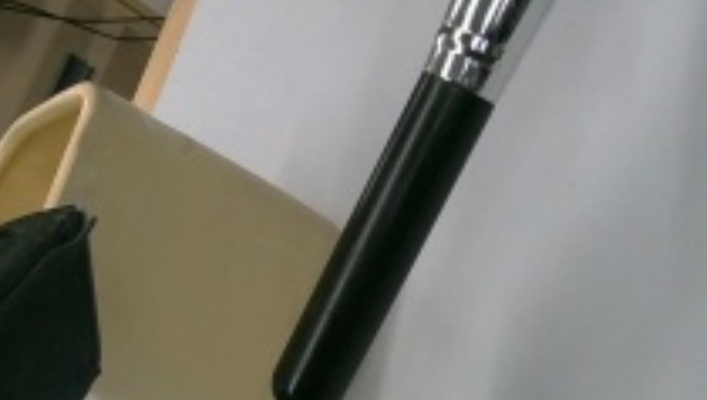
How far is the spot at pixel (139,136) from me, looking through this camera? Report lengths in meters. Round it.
0.20

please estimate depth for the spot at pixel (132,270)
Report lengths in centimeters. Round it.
19

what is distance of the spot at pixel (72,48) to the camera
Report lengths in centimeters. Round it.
150

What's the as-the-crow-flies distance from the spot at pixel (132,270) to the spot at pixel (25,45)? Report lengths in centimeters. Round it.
141

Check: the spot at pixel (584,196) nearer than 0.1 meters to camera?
No

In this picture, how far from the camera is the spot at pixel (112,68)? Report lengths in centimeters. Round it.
158

